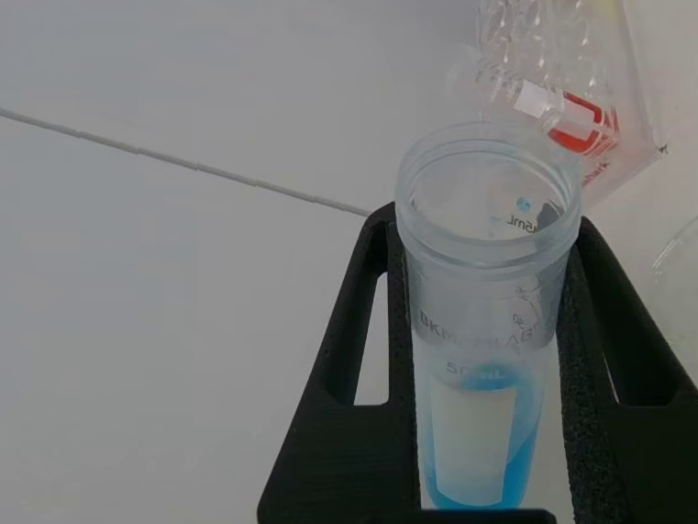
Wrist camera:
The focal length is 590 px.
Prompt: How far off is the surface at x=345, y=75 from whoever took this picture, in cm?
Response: 49.2 centimeters.

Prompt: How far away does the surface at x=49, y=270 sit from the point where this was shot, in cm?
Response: 36.4 centimeters.

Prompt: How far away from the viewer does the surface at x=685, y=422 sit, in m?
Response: 0.070 meters.

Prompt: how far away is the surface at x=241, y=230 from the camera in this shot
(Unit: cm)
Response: 41.0 centimeters.

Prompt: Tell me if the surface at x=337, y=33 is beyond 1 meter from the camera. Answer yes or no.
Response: No.

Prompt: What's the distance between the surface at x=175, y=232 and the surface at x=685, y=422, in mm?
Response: 361 millimeters.

